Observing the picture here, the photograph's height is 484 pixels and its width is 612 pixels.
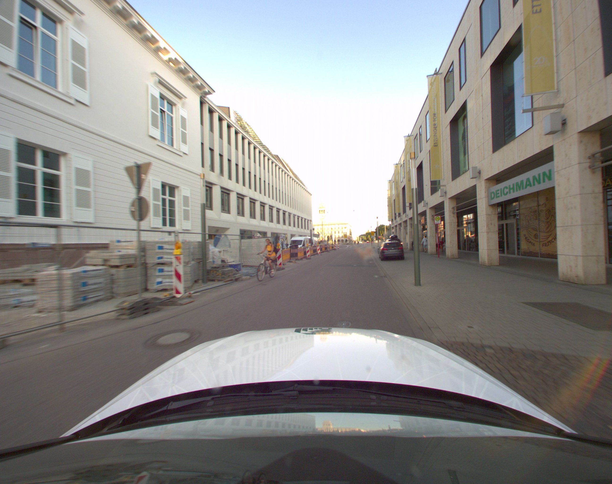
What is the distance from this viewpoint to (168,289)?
808 centimetres

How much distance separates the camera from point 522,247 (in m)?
13.8

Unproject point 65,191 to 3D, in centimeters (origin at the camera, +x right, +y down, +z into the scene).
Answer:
(-988, -195, 924)

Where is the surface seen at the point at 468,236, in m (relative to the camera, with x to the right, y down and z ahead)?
(14.34, -0.35, 20.70)

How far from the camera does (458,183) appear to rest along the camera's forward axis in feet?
47.7

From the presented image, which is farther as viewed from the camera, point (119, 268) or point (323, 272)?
point (323, 272)

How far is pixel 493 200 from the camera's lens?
10.9 meters

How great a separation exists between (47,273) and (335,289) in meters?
7.99

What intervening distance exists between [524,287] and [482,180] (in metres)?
7.22

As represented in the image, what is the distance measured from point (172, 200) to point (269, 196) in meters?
16.5

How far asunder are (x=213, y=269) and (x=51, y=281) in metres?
4.65

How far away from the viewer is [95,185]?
10065 millimetres

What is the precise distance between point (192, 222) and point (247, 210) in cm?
891

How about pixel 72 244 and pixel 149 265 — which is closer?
pixel 149 265

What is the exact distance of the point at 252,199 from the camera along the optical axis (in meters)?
25.6

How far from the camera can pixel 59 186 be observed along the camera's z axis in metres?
9.21

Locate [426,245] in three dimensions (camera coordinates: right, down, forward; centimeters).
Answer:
(1216, 55, 2391)

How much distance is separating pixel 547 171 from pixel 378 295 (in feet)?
23.4

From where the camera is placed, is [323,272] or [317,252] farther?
[317,252]

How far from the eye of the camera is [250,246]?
1523cm

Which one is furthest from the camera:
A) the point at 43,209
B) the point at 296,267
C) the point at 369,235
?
the point at 369,235

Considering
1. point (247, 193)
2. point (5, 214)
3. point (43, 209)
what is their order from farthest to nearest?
1. point (247, 193)
2. point (43, 209)
3. point (5, 214)

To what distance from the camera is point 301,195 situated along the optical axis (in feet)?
150
